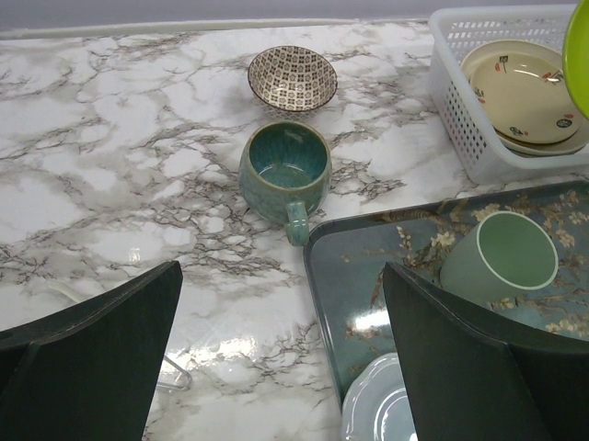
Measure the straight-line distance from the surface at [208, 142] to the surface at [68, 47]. Around 10.7 inches.
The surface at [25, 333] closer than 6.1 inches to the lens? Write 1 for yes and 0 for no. 1
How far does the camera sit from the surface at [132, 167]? Around 17.8 inches.
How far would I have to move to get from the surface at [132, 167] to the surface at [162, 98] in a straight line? Around 4.7 inches.
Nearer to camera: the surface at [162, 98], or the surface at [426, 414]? The surface at [426, 414].
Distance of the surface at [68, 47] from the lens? Around 20.7 inches.
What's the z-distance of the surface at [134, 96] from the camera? Around 19.7 inches.
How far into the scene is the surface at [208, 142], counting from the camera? Around 18.9 inches.
